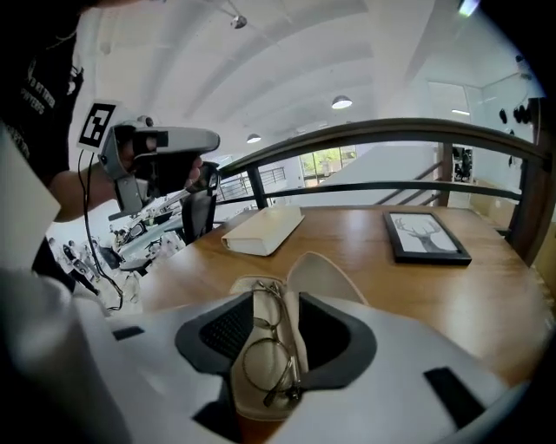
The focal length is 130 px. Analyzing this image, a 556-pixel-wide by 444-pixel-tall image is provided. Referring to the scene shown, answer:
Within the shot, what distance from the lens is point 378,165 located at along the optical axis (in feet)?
4.452

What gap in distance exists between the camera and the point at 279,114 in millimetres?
4246

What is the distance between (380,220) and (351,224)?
0.080m

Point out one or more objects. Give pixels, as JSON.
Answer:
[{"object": "glasses", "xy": [268, 355]}]

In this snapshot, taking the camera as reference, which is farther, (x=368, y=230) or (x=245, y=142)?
(x=245, y=142)

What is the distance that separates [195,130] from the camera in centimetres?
12.1

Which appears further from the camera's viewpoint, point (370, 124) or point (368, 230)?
point (370, 124)

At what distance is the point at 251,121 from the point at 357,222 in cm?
604.8

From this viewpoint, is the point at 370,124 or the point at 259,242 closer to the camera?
the point at 259,242

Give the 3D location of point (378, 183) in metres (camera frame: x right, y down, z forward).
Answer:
(0.368, -0.158, 0.402)

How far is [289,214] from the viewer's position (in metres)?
0.367

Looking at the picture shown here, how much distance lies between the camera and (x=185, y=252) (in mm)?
416

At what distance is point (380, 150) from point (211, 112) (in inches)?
196.56

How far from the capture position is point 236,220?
0.619 meters

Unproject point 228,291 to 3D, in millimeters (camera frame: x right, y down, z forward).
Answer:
(-93, 122, 221)

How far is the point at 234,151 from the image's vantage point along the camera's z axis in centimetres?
521.3

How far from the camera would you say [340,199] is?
1782 millimetres

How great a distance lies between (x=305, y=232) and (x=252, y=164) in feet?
1.634
